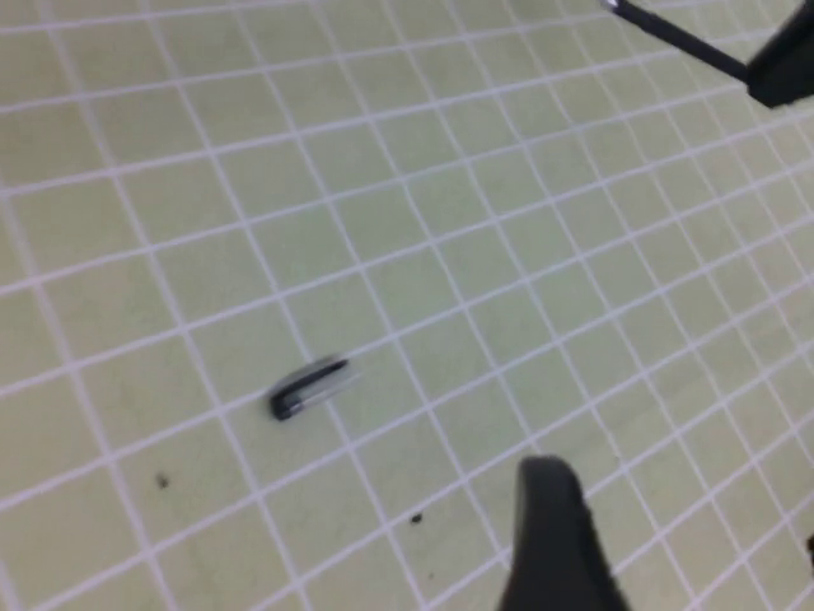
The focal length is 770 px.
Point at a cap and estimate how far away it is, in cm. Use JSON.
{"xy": [308, 388], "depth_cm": 36.4}
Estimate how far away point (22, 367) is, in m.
0.304
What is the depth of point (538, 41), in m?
0.530
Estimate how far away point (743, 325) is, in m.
0.524
